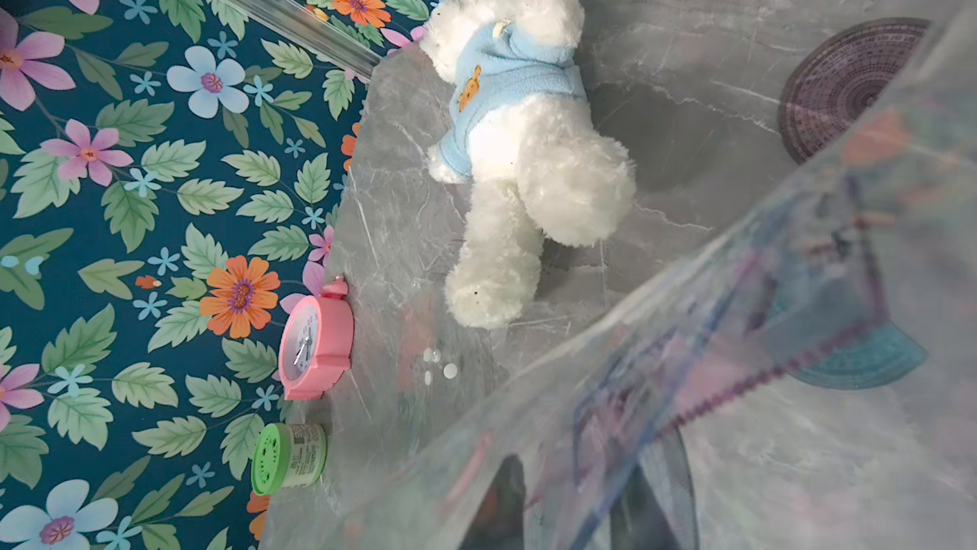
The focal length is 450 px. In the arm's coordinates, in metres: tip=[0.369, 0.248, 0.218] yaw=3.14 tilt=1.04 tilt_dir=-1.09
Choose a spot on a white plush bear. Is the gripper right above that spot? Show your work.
White plush bear: pixel (554, 182)
Going straight down, the gripper lands at: (794, 449)
Error right in the image ≈ -0.069 m
Error up in the image ≈ 0.125 m
Image right, in the arm's axes = (cos(yaw), sin(yaw)) = (cos(3.14), sin(3.14)) = (-1.000, 0.002)
Image up, in the arm's axes = (-sin(yaw), cos(yaw)) = (-0.002, -1.000)
Move = error right × image right + error up × image up = -0.069 × (-1.000, 0.002) + 0.125 × (-0.002, -1.000) = (0.069, -0.125) m
Target = tip + move = (0.369, 0.248) + (0.069, -0.125) = (0.438, 0.123) m
Distance to move = √(0.069² + (-0.125)²) = 0.143 m
Lined up (within 0.02 m)? 0.143 ≥ 0.02, so no
